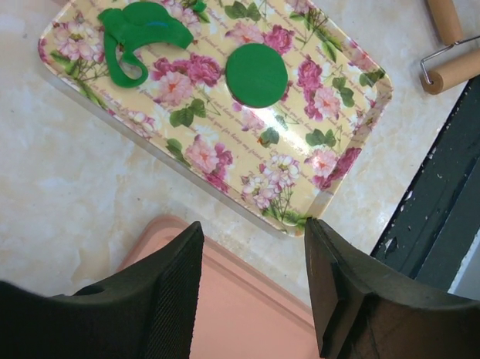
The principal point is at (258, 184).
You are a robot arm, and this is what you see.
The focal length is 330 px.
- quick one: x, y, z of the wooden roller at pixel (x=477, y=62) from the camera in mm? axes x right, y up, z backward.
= [264, 148, -397]
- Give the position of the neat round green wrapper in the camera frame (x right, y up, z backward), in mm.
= [-2, 113, -329]
